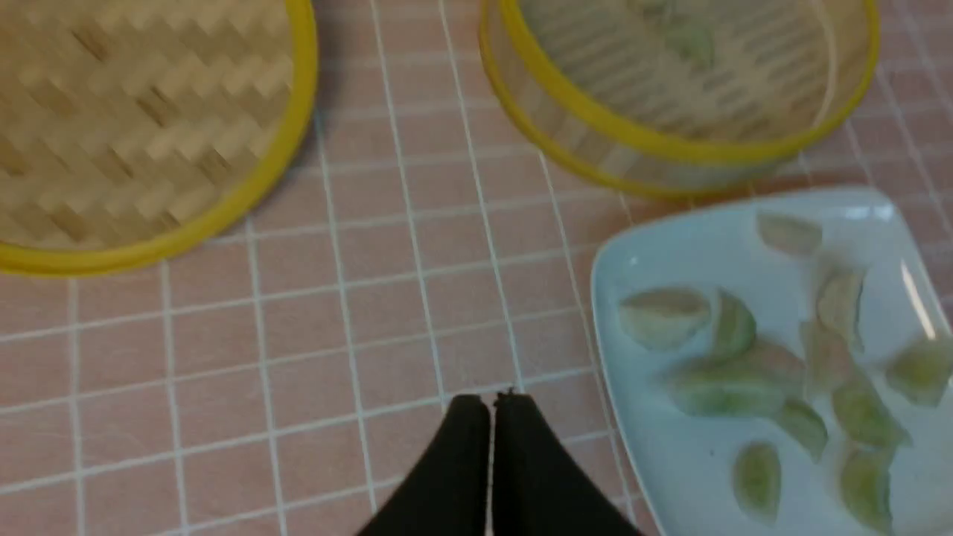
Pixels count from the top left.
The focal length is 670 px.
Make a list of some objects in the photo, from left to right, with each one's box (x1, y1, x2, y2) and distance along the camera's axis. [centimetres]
1. bamboo steamer basket: [0, 0, 318, 276]; 39.4 cm
2. bamboo steamer basket: [479, 0, 879, 198]; 44.9 cm
3. white square plate: [592, 188, 953, 536]; 39.8 cm
4. green dumpling: [663, 15, 715, 68]; 47.0 cm
5. green dumpling: [666, 362, 786, 417]; 39.7 cm
6. green dumpling: [710, 290, 756, 359]; 41.9 cm
7. green dumpling: [733, 442, 782, 526]; 40.2 cm
8. green dumpling: [772, 399, 829, 463]; 41.2 cm
9. green dumpling: [832, 372, 912, 448]; 41.7 cm
10. green dumpling: [840, 449, 894, 535]; 40.2 cm
11. green dumpling: [886, 338, 953, 408]; 42.9 cm

